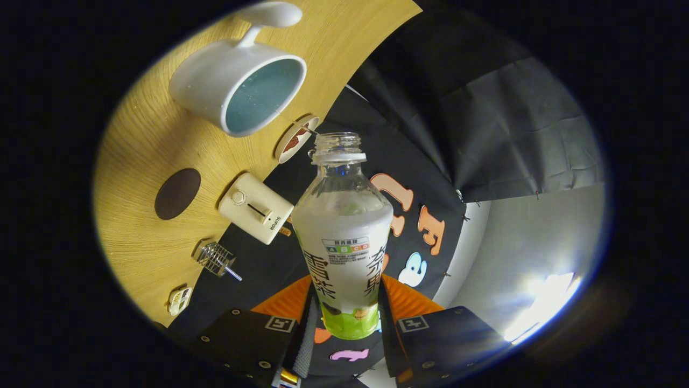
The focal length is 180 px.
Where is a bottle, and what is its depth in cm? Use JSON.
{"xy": [343, 209], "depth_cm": 8.3}
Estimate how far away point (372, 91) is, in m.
0.82
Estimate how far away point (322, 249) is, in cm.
8.6
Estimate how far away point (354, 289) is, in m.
0.10
